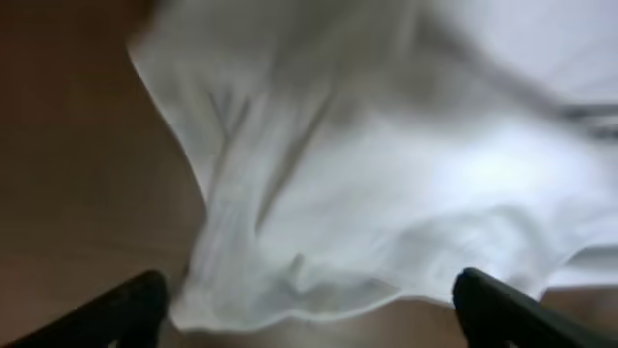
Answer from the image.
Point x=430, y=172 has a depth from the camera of 18.1 centimeters.
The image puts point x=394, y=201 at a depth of 18.4 centimeters.
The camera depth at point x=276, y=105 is 16.2 centimeters.
